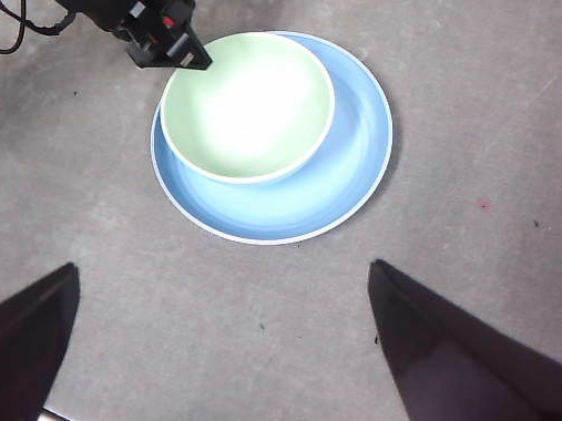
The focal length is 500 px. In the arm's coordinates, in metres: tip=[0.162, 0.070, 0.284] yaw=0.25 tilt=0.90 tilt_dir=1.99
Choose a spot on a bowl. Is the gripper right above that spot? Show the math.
Bowl: pixel (248, 104)
Going straight down, the gripper lands at: (298, 382)
Gap right in the image ~ -0.028 m
Gap up in the image ~ 0.221 m
Image right, in the arm's axes = (cos(yaw), sin(yaw)) = (cos(0.25), sin(0.25)) = (0.969, 0.247)
Image up, in the arm's axes = (-sin(yaw), cos(yaw)) = (-0.247, 0.969)
Move = gap right * image right + gap up * image up = -0.028 * (0.969, 0.247) + 0.221 * (-0.247, 0.969) = (-0.082, 0.207) m
Goal = tip + move = (0.162, 0.070) + (-0.082, 0.207) = (0.080, 0.277) m
Length of the move = sqrt((-0.082)**2 + 0.207**2) = 0.223 m
Lined up (within 0.02 m)? 0.223 >= 0.02, so no
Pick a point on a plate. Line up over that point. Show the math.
Plate: pixel (353, 171)
Going straight down, the gripper lands at: (298, 382)
Gap right in the image ~ 0.055 m
Gap up in the image ~ 0.157 m
Image right, in the arm's axes = (cos(yaw), sin(yaw)) = (cos(0.25), sin(0.25)) = (0.969, 0.247)
Image up, in the arm's axes = (-sin(yaw), cos(yaw)) = (-0.247, 0.969)
Move = gap right * image right + gap up * image up = 0.055 * (0.969, 0.247) + 0.157 * (-0.247, 0.969) = (0.015, 0.166) m
Goal = tip + move = (0.162, 0.070) + (0.015, 0.166) = (0.177, 0.236) m
Length of the move = sqrt(0.015**2 + 0.166**2) = 0.167 m
Lined up before the move (within 0.02 m)? 0.167 >= 0.02, so no
